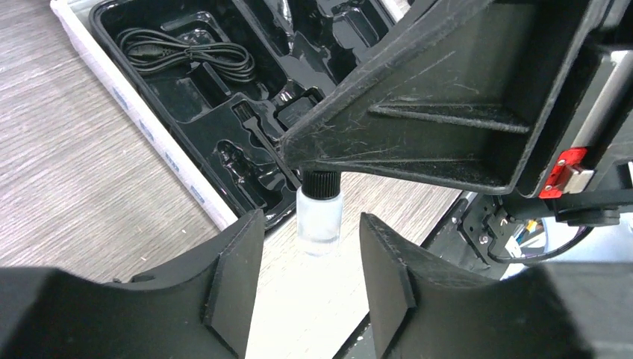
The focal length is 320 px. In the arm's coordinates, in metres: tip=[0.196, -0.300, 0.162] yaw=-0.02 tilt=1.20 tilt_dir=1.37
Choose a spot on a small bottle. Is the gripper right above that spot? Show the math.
Small bottle: pixel (319, 196)
Where the gripper would land: (309, 219)
Gap right in the picture ≈ -0.006 m, ignoring height (the point only appears right of the landing spot because of the viewpoint)
Gap up in the picture ≈ 0.006 m
Picture right, in the arm's axes = (cos(yaw), sin(yaw)) = (cos(-0.02), sin(-0.02)) = (1.000, -0.020)
Picture up, in the arm's axes = (-sin(yaw), cos(yaw)) = (0.020, 1.000)
Move = gap right × picture right + gap up × picture up = -0.006 × (1.000, -0.020) + 0.006 × (0.020, 1.000) = (-0.006, 0.006) m
New position = tip + move = (0.196, -0.300) + (-0.006, 0.006) = (0.190, -0.294) m
Length of the move = √((-0.006)² + 0.006²) = 0.008 m
Lined up (within 0.02 m)? 0.008 < 0.02, so yes
